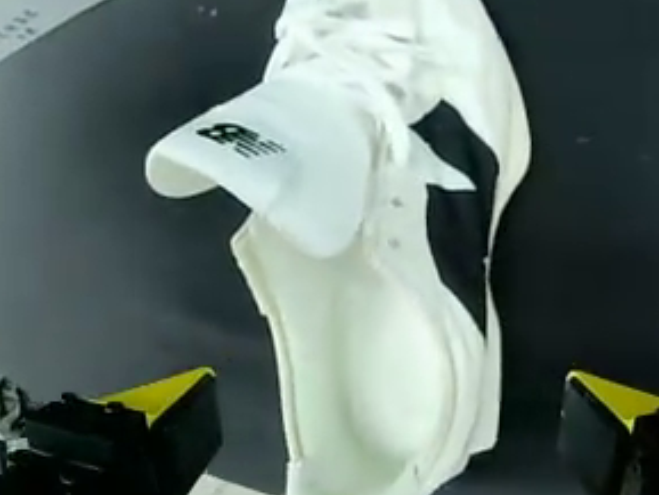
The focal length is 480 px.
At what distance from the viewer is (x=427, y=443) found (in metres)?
0.17

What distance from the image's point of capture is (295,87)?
0.17 m

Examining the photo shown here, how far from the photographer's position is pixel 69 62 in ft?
1.40

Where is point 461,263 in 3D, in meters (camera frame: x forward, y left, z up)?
(0.179, -0.050, -0.006)

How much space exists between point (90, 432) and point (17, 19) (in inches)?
21.26

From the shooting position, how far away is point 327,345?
19.5 cm

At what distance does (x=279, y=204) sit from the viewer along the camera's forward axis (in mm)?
130

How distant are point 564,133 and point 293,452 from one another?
0.670 ft

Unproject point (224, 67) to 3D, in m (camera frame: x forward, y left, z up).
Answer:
(0.326, 0.078, 0.127)

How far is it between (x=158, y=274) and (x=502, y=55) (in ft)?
0.93

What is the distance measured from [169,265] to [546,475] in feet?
0.95

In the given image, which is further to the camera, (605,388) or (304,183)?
(304,183)

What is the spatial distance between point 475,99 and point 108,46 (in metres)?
0.36

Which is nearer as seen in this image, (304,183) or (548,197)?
(304,183)

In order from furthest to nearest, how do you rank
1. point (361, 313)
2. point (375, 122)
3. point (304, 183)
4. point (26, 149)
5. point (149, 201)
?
point (26, 149)
point (149, 201)
point (361, 313)
point (375, 122)
point (304, 183)

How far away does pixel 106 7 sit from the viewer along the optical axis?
401mm

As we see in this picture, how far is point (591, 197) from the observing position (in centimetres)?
22.1

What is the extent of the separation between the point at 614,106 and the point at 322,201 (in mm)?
177

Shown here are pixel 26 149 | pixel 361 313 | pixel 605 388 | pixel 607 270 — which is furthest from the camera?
pixel 26 149

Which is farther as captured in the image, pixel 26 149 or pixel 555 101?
pixel 26 149

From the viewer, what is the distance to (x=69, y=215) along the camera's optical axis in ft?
1.35

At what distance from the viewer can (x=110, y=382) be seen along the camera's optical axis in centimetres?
38.7

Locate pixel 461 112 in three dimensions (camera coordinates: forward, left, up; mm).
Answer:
(195, -56, 58)
